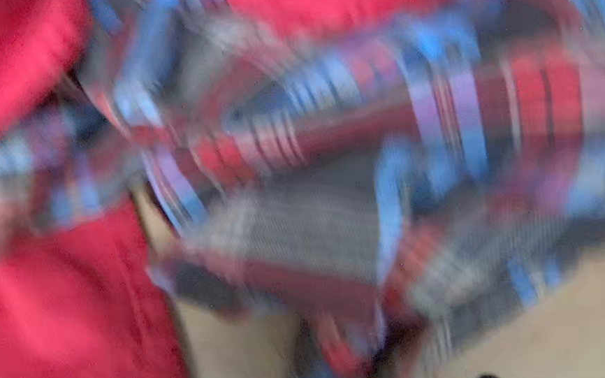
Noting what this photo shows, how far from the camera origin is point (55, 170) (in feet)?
0.646

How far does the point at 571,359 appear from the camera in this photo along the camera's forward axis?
21.2 centimetres

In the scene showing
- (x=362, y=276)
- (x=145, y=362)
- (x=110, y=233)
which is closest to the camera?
(x=362, y=276)

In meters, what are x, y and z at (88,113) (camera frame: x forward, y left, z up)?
(0.199, 0.098, 0.032)

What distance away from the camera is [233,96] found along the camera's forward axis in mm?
172

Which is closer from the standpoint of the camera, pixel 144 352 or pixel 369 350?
pixel 369 350

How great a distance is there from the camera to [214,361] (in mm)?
200

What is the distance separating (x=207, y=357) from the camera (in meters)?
0.200

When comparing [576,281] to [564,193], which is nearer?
[564,193]

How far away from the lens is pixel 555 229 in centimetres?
16.1

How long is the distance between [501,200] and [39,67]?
171 mm

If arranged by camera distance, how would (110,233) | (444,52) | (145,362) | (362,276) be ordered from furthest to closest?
(110,233) → (145,362) → (444,52) → (362,276)

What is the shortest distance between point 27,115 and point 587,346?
246 millimetres

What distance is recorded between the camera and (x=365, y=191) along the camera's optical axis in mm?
151

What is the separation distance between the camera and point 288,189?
157 millimetres

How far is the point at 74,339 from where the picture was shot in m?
0.194

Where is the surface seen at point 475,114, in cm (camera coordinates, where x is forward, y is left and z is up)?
(15.4, -5.2, 2.3)

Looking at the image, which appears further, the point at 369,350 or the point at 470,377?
the point at 470,377

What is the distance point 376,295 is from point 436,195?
0.036 meters

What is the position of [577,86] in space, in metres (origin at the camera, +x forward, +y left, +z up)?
(0.149, -0.079, 0.029)

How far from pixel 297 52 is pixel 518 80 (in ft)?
0.234

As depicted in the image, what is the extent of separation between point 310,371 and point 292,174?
0.059 m

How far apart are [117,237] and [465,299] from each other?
14.9cm
